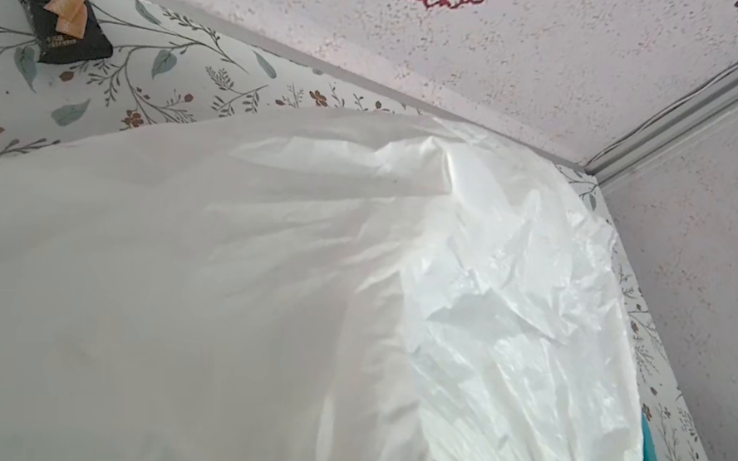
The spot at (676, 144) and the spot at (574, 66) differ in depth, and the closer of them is the spot at (574, 66).
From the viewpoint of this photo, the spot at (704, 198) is 80.0 centimetres away.
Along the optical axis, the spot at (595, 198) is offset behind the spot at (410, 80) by 16.3 centimetres.
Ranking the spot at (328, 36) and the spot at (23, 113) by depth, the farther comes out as the spot at (328, 36).
